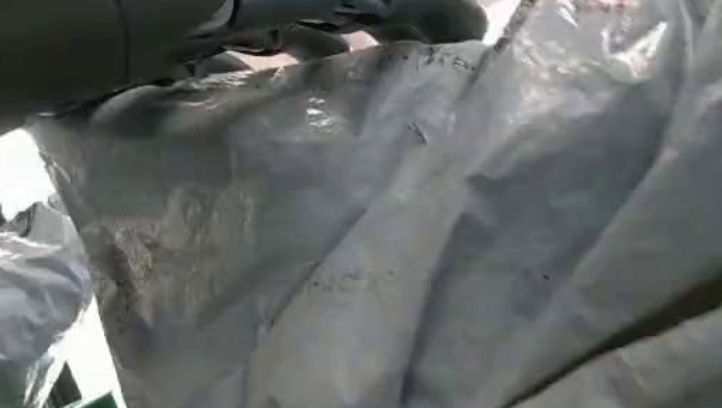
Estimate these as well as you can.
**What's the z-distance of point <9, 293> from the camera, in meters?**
0.221 m

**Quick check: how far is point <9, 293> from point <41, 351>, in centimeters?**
2.7 cm

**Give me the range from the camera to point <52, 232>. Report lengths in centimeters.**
24.1 cm

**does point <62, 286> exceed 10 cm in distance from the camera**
yes

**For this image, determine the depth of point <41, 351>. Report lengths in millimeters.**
231 mm

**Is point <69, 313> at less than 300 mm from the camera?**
yes

